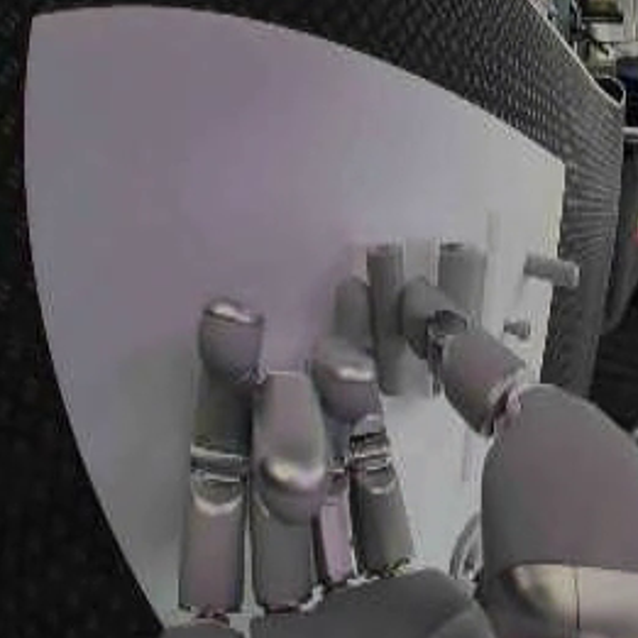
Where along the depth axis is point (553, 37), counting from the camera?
Close to 221 millimetres.

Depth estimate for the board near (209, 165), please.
I'd say 104 millimetres.

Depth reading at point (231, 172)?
It's about 108 millimetres away.

